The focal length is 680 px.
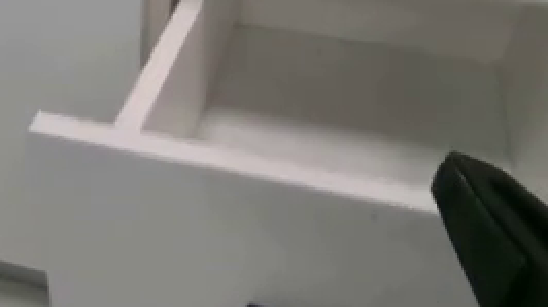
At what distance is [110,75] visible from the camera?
23.89 inches

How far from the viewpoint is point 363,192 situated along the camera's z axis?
1.090ft

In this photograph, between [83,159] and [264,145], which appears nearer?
[83,159]

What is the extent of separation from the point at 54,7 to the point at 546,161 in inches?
16.21

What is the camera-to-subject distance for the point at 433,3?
672mm

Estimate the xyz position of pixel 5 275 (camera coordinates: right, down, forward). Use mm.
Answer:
(-370, 167, 885)

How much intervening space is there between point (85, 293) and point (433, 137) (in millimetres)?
341

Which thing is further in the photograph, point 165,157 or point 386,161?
point 386,161

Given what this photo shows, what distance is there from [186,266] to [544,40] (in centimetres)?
37.9

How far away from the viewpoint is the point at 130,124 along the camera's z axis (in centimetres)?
41.3

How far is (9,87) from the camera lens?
2.078 ft

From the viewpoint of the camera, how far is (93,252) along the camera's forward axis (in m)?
0.39

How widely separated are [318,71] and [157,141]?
0.35 metres

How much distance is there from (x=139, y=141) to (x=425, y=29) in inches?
16.67

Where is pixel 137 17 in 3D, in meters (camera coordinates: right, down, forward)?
(-0.114, -0.113, 0.569)

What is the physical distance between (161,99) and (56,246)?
0.13m

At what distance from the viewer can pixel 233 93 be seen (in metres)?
0.64

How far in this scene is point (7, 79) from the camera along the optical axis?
24.67 inches

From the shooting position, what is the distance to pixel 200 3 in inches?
21.64

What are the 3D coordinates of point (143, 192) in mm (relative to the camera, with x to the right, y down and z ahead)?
(-68, 20, 350)
